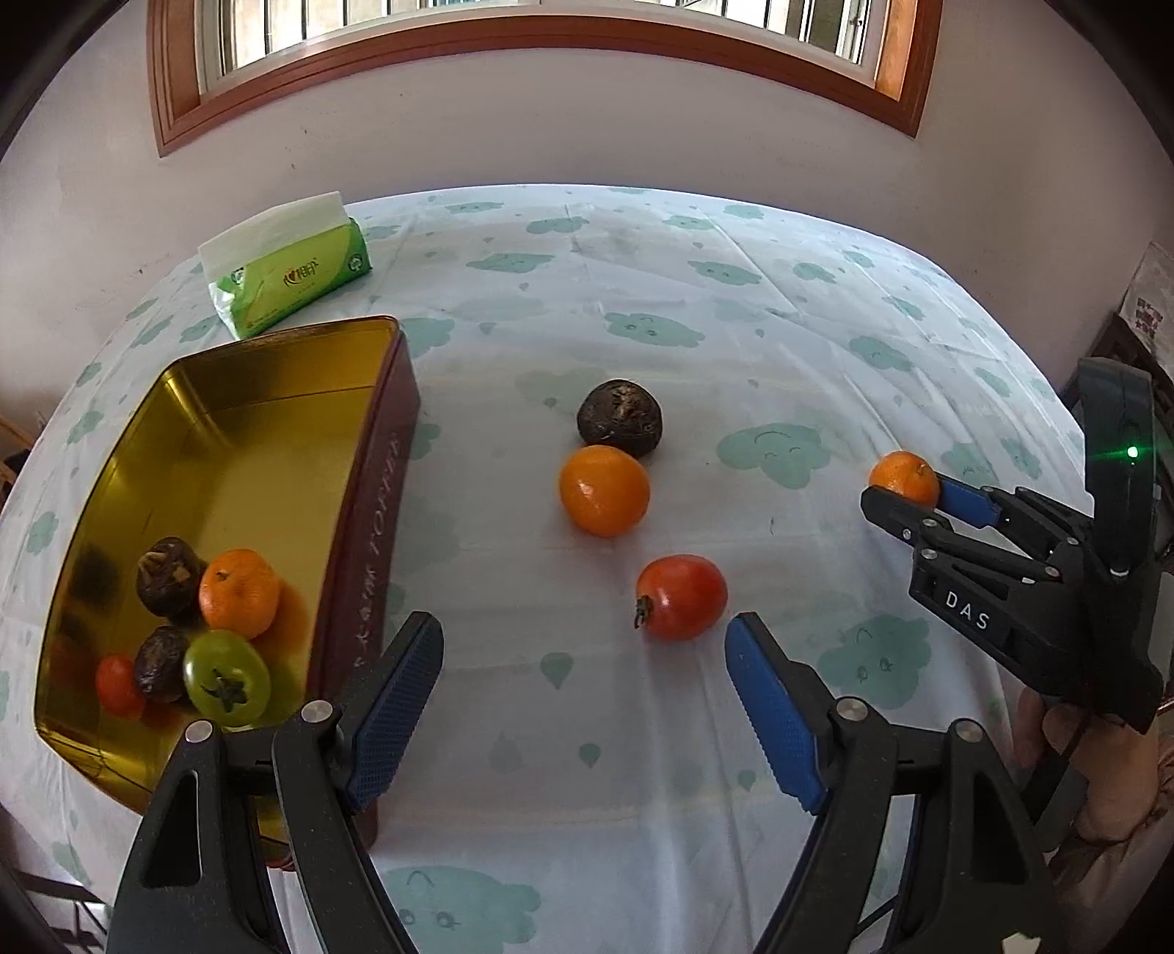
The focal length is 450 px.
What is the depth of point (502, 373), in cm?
25.2
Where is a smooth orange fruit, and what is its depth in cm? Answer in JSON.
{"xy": [605, 489], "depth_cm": 17.3}
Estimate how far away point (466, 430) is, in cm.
22.5
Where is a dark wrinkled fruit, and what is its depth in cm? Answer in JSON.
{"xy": [622, 419], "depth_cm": 20.3}
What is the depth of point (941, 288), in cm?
46.4
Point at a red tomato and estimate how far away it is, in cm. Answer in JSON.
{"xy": [682, 594], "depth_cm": 15.0}
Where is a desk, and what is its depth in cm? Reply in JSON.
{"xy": [733, 308], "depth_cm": 31.3}
